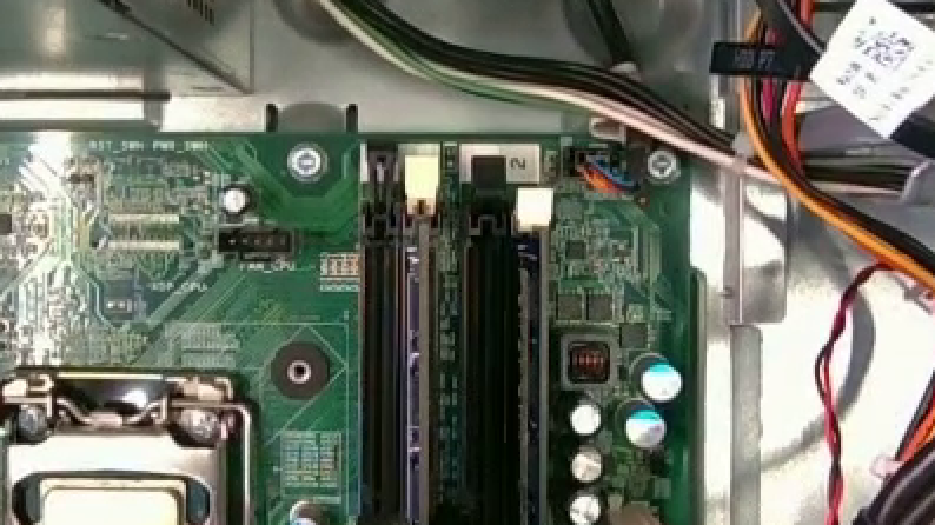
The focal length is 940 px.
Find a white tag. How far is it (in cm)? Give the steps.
Position in the image: (882, 67)
Opposite edges: (834, 32), (932, 98)
Apparent span = sqrt((932 - 834)^2 + (98 - 32)^2) = 118 px
Physical span ≈ 1.3 cm
Distance = focal length * physical span / apparent span = 940 * 1.3 / 118 = 10.4 cm
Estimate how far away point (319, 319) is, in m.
0.193
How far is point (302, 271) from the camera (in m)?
0.194
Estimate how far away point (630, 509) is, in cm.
18.2
